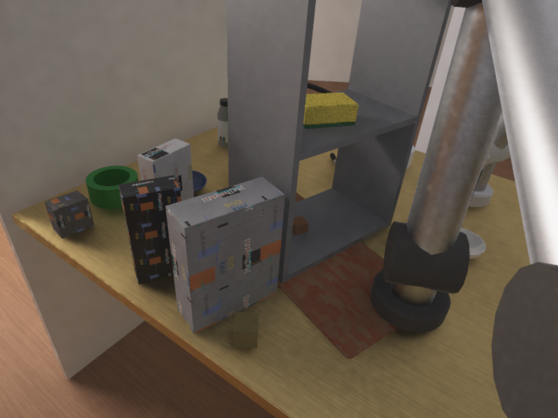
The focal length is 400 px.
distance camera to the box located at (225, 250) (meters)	0.564
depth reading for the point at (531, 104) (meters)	0.301
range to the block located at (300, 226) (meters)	0.799
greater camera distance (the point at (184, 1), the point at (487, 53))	point at (184, 1)
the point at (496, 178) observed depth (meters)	1.093
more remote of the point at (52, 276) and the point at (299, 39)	point at (52, 276)
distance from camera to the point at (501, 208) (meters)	0.969
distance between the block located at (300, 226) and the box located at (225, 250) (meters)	0.263
